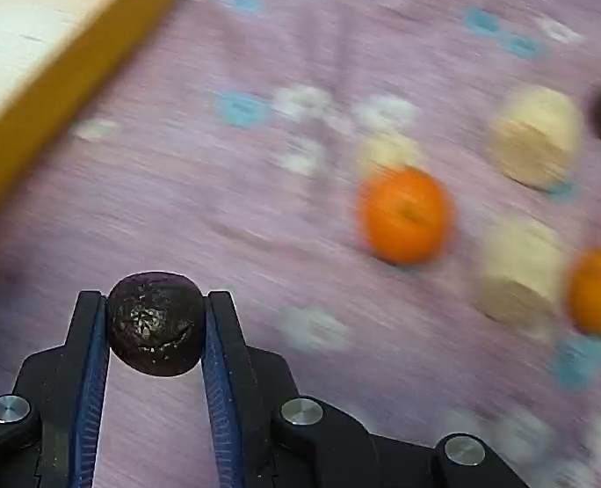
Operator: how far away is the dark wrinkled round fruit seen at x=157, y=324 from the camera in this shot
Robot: About 11.0cm from the camera.
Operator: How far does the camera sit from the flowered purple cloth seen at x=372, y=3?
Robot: Approximately 28.9cm.
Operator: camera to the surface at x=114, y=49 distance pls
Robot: 25.4cm from the camera.
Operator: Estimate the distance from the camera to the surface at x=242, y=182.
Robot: It's 22.5cm away.
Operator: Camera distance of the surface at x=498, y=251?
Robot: Around 18.2cm.
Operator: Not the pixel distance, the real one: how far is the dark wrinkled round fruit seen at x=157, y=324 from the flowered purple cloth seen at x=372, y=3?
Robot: 24.7cm or so.
